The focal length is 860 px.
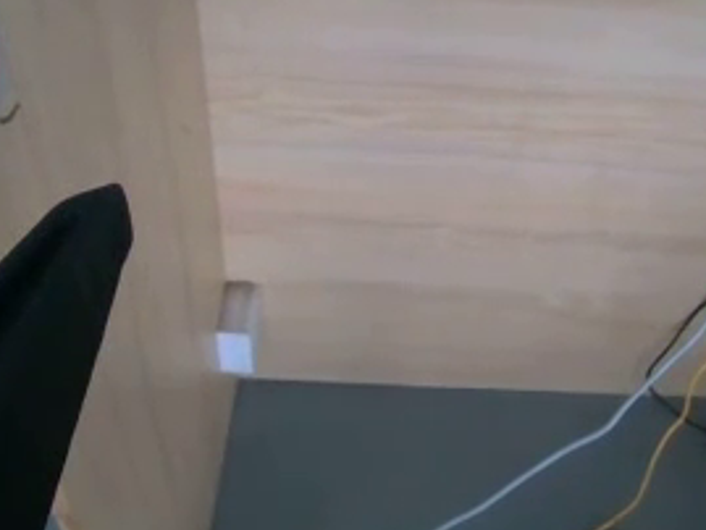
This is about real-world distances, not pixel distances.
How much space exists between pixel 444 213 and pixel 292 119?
0.671ft

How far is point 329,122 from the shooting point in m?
0.90

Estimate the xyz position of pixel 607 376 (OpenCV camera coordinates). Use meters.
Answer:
(0.345, 0.152, 1.193)

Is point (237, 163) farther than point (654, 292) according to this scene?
No

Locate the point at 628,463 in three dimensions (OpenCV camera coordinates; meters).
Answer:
(0.359, 0.258, 1.147)

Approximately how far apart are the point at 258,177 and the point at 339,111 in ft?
0.40

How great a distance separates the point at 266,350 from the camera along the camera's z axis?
1166 mm

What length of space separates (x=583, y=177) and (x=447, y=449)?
0.41m

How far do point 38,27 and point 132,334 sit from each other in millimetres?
271

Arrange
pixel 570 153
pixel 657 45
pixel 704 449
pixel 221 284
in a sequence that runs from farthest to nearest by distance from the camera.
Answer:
pixel 704 449
pixel 221 284
pixel 570 153
pixel 657 45

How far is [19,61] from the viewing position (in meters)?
0.42

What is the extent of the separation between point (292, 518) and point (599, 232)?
498mm

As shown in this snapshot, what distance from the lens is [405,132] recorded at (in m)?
0.90

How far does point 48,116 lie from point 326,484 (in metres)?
0.76

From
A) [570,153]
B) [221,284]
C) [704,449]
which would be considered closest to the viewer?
[570,153]

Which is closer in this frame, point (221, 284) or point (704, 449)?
point (221, 284)

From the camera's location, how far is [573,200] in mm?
965

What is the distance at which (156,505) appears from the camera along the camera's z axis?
30.17 inches

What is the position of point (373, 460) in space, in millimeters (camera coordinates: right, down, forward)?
(30, 250, 1141)

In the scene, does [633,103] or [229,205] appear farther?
[229,205]

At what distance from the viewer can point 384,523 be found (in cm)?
109.2

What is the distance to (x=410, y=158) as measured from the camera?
0.93 metres

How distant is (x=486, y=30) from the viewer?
815 mm
